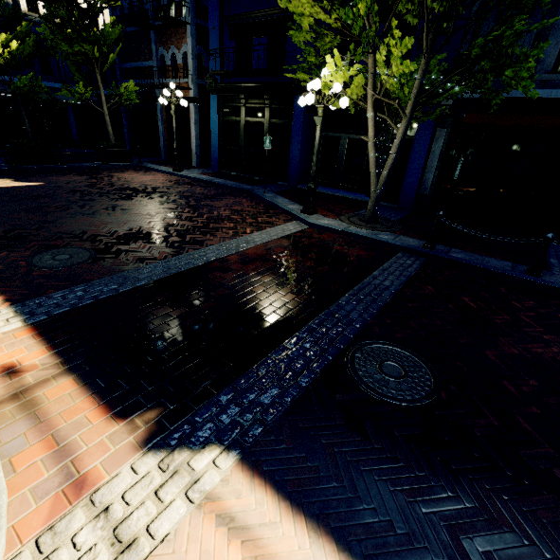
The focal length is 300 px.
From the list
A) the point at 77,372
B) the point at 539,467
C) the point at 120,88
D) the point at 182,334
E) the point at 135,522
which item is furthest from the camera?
the point at 120,88

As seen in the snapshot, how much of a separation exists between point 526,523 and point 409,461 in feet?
2.61

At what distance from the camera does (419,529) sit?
208cm

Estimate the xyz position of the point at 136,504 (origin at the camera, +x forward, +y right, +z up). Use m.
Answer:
(2.06, -0.97, -1.53)

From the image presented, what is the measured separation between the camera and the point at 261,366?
3.35m

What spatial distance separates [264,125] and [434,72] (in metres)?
7.63

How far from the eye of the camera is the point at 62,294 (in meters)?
4.35

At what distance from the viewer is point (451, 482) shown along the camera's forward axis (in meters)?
2.38

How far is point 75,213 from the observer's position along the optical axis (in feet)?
25.8

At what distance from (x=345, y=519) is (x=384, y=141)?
11436 millimetres

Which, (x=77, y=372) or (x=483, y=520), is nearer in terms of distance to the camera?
(x=483, y=520)

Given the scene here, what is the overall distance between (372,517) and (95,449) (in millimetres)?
2138

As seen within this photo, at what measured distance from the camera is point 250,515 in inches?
81.2

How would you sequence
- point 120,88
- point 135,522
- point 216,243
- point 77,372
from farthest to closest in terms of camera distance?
1. point 120,88
2. point 216,243
3. point 77,372
4. point 135,522

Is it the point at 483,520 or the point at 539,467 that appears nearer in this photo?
the point at 483,520

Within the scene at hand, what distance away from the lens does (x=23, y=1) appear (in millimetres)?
17057

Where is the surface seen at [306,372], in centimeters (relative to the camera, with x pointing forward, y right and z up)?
(332, 29, -102)

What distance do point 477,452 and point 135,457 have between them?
9.32 feet

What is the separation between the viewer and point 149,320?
12.9 feet

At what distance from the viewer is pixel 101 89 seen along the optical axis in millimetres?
14283

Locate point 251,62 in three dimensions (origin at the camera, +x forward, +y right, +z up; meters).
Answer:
(13.35, -1.25, 9.58)

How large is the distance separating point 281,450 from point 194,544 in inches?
33.7

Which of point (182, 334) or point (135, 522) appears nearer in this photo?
point (135, 522)
